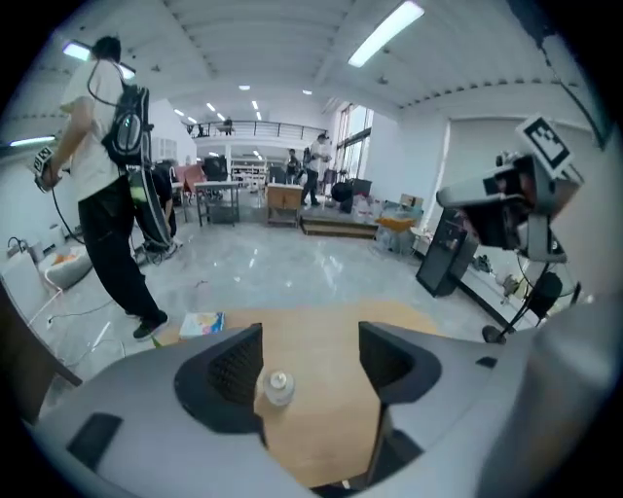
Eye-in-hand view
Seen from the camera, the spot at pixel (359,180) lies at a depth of 336 centimetres.
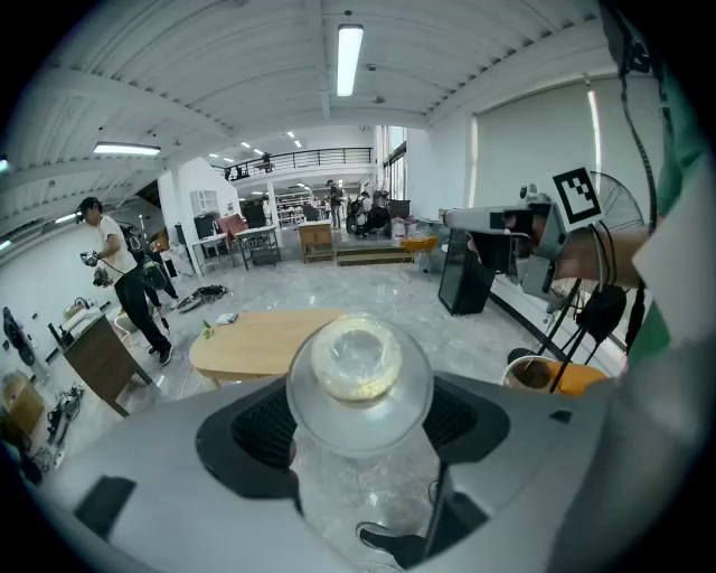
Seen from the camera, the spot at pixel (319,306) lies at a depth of 201 centimetres.
